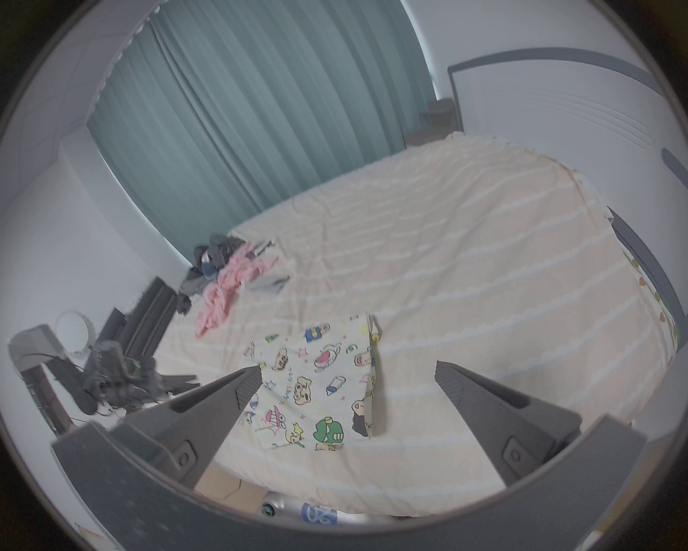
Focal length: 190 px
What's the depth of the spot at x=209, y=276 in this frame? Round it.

31 in

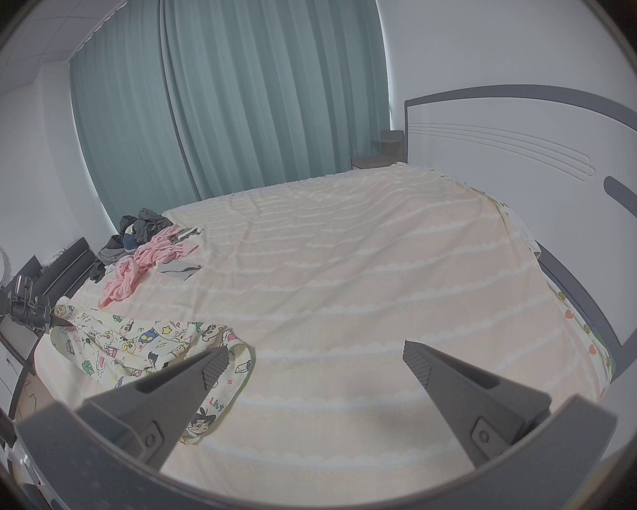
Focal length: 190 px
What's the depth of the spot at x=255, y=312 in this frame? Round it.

14 in

